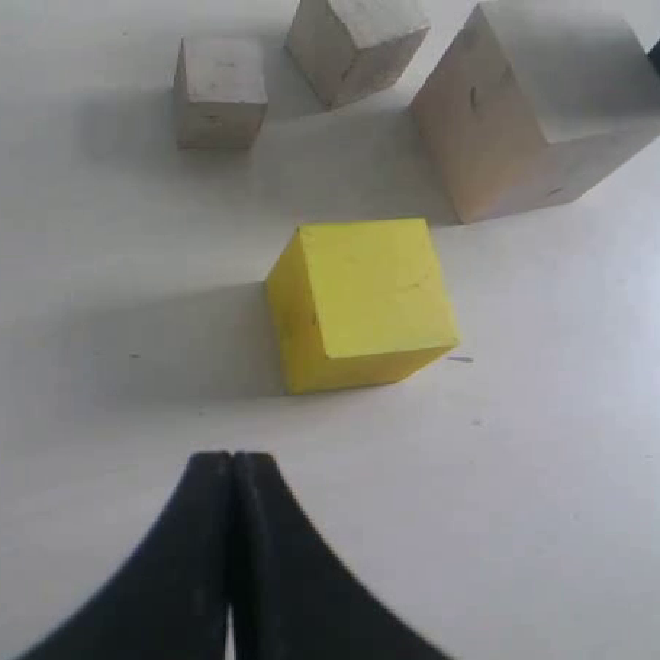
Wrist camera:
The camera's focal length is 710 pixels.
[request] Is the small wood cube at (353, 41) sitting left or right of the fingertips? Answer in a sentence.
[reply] The side of the gripper that the small wood cube at (353, 41) is on is the right.
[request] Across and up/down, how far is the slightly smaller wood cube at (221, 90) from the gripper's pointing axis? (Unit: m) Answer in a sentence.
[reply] Aligning the claw with the slightly smaller wood cube at (221, 90) in the gripper's own frame takes 0.006 m to the left and 0.053 m up.
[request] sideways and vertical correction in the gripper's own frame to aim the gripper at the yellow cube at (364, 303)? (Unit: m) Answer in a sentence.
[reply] The alignment correction needed for the yellow cube at (364, 303) in the tool frame is 0.053 m to the right and 0.026 m down.
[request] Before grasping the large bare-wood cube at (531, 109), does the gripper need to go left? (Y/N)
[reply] N
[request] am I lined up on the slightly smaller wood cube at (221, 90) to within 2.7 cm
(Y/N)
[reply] N
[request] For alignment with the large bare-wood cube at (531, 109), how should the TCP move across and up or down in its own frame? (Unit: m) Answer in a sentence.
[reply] The in-plane displacement from the gripper axis to the large bare-wood cube at (531, 109) amounts to 0.133 m to the right and 0.045 m up.
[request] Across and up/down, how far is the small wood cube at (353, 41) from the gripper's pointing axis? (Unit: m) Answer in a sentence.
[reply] Aligning the claw with the small wood cube at (353, 41) in the tool frame takes 0.059 m to the right and 0.074 m up.
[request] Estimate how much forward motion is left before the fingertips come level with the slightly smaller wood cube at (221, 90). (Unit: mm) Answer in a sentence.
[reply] In the gripper's forward direction, the gap from the tips to the slightly smaller wood cube at (221, 90) measures 261 mm.
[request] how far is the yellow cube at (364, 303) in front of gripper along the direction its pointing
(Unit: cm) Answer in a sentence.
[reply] Only counting the approach direction, the yellow cube at (364, 303) is forward of the fingertip plane by 17.5 cm.
